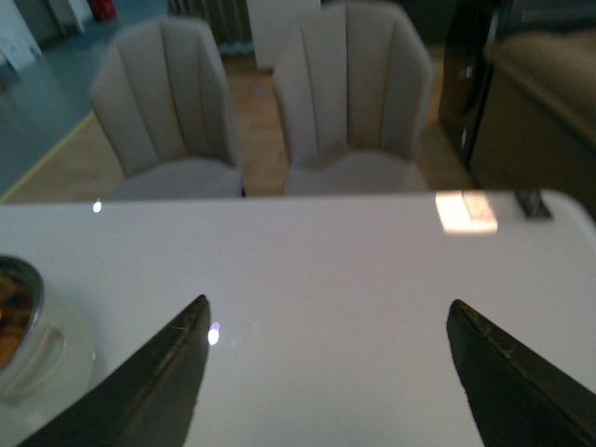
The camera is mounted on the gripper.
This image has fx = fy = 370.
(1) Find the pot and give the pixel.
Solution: (28, 349)
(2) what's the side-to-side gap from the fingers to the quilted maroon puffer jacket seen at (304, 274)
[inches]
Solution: no quilted maroon puffer jacket visible
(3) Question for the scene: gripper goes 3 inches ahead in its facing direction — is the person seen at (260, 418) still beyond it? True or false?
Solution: person not found
